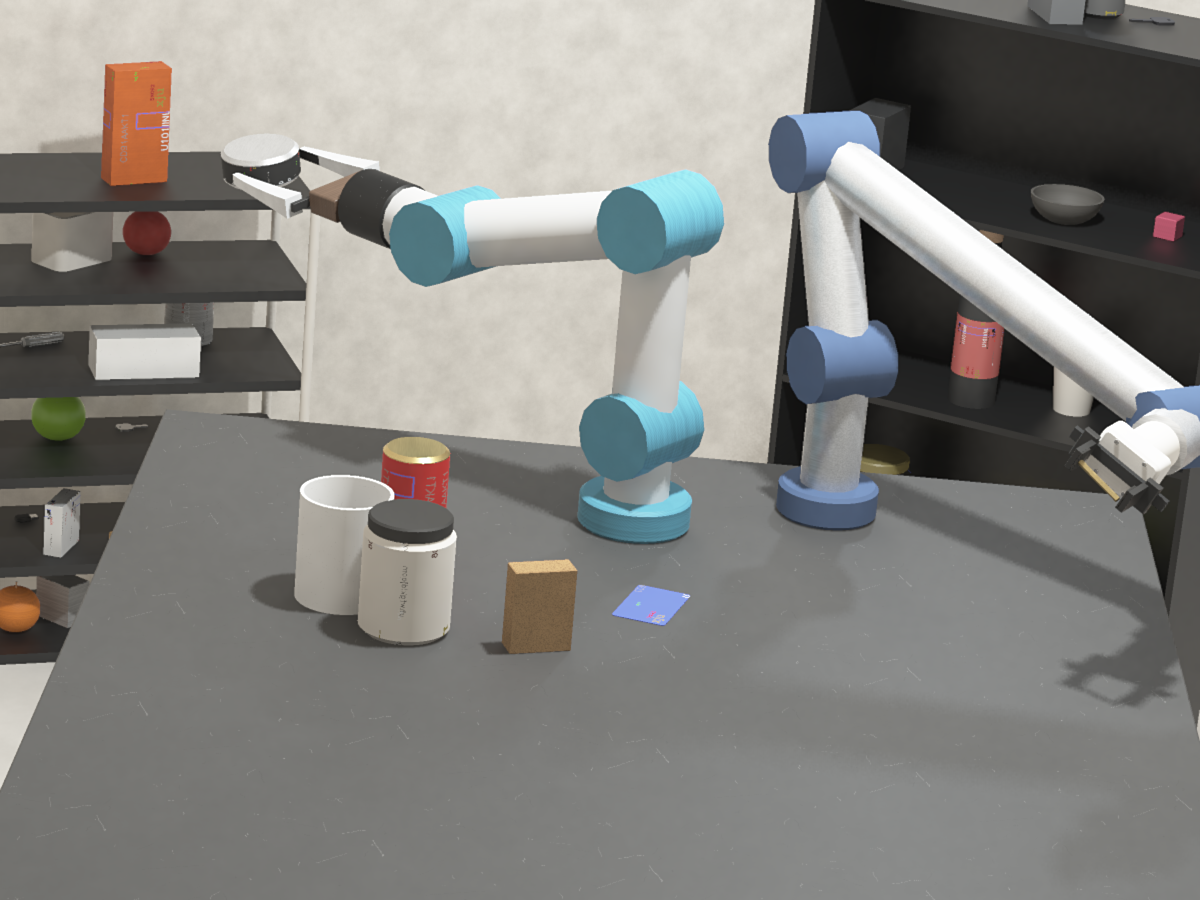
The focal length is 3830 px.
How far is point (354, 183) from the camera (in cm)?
401.4
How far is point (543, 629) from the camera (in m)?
3.611
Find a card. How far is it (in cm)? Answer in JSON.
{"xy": [651, 605], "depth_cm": 374.6}
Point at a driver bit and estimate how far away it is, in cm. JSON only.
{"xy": [1098, 480], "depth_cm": 356.1}
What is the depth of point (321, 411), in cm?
612.4
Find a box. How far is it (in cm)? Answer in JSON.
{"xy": [539, 606], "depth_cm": 360.0}
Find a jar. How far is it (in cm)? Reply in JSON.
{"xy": [407, 572], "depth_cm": 357.7}
